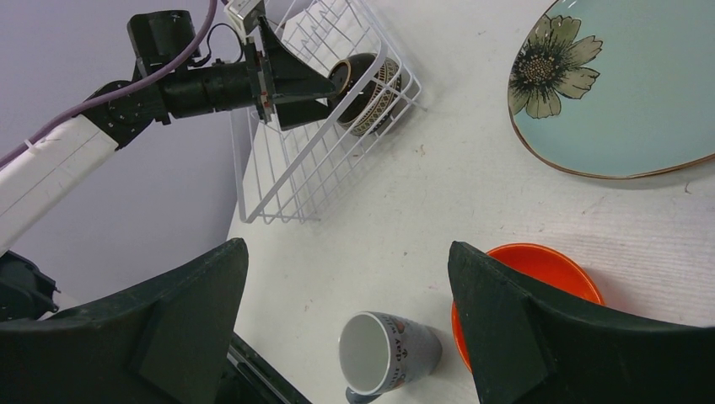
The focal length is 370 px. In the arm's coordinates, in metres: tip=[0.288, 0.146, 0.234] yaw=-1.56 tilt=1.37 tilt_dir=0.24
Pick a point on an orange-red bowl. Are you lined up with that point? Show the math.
Orange-red bowl: at (540, 269)
Going straight down, the gripper lands at: (564, 298)
Gap right in the picture ≈ -0.001 m
Gap up in the picture ≈ 0.018 m
Picture right, in the arm's axes = (cos(yaw), sin(yaw)) = (cos(-1.56), sin(-1.56)) = (0.011, -1.000)
Picture up, in the arm's axes = (-sin(yaw), cos(yaw)) = (1.000, 0.011)
Move = gap right × picture right + gap up × picture up = -0.001 × (0.011, -1.000) + 0.018 × (1.000, 0.011) = (0.018, 0.001) m
Target = tip + move = (0.288, 0.146) + (0.018, 0.001) = (0.306, 0.147) m
Distance to move = √(0.018² + 0.001²) = 0.018 m
Lined up (within 0.02 m)? 0.018 < 0.02, so yes
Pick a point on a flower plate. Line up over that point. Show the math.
Flower plate: at (624, 93)
Going straight down, the gripper lands at: (564, 298)
Gap right in the picture ≈ 0.080 m
Gap up in the picture ≈ 0.152 m
Picture right, in the arm's axes = (cos(yaw), sin(yaw)) = (cos(-1.56), sin(-1.56)) = (0.011, -1.000)
Picture up, in the arm's axes = (-sin(yaw), cos(yaw)) = (1.000, 0.011)
Move = gap right × picture right + gap up × picture up = 0.080 × (0.011, -1.000) + 0.152 × (1.000, 0.011) = (0.153, -0.078) m
Target = tip + move = (0.288, 0.146) + (0.153, -0.078) = (0.441, 0.068) m
Distance to move = √(0.153² + (-0.078)²) = 0.172 m
Lined up before the move (within 0.02 m)? 0.172 ≥ 0.02, so no
